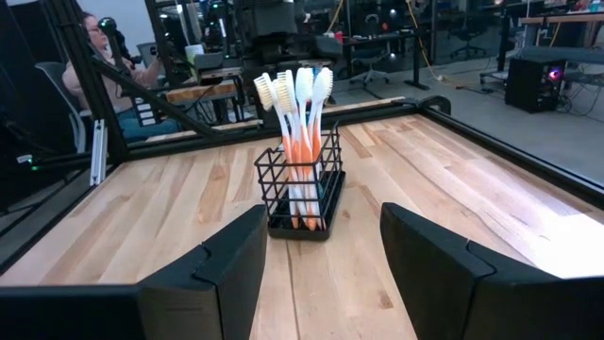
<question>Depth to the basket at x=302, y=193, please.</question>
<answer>about 34.5 centimetres</answer>
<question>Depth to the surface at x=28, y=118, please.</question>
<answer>about 253.1 centimetres</answer>
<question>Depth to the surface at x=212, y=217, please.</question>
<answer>about 44.4 centimetres</answer>
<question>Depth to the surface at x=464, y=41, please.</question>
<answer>about 444.3 centimetres</answer>
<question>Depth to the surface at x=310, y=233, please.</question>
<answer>about 35.9 centimetres</answer>
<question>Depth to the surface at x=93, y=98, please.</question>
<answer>about 65.1 centimetres</answer>
